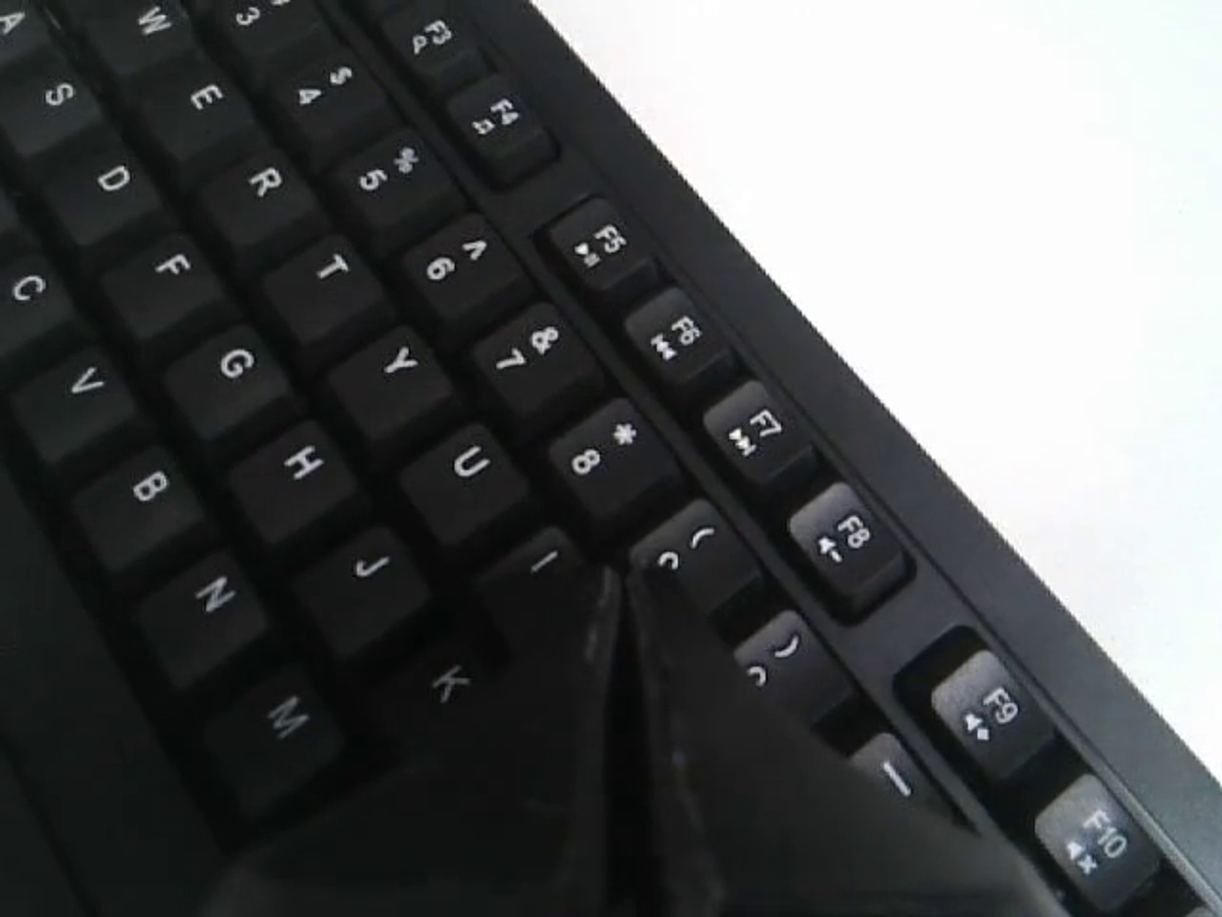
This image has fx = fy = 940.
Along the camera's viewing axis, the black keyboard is 13.9 centimeters out.
